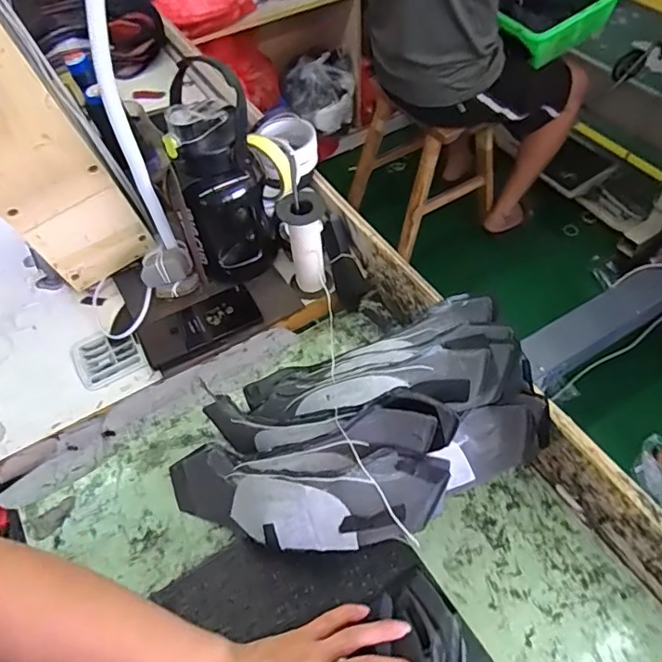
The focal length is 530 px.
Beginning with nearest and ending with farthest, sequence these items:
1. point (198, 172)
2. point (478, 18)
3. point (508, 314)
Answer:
1. point (198, 172)
2. point (478, 18)
3. point (508, 314)

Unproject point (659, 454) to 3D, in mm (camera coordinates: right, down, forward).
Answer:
(848, 319, 1358)

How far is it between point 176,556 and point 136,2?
1.16 meters

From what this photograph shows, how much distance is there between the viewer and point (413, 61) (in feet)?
4.20

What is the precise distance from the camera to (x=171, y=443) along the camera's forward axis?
25.34 inches

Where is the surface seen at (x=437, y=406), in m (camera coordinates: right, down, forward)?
(0.095, 0.068, 0.471)

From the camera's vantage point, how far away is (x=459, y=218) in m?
1.90

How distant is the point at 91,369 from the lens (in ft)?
2.23

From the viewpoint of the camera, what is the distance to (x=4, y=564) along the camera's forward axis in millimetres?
327

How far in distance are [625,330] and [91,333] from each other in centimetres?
125.4

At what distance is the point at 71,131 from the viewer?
56.8 cm

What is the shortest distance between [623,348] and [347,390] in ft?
4.04

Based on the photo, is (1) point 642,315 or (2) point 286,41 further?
(2) point 286,41

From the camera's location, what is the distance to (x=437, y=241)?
6.341 ft

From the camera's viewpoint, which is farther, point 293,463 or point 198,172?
point 198,172

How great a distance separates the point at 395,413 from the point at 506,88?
4.430 ft

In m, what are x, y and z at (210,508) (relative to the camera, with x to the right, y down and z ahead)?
(-0.136, 0.199, 0.590)

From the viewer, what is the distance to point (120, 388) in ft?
2.17

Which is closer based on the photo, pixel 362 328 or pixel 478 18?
pixel 362 328

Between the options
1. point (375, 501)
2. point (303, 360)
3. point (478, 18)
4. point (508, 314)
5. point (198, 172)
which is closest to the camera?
point (375, 501)

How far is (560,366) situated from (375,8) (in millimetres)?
1021

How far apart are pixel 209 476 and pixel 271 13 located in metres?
1.63

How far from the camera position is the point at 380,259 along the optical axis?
0.71 metres
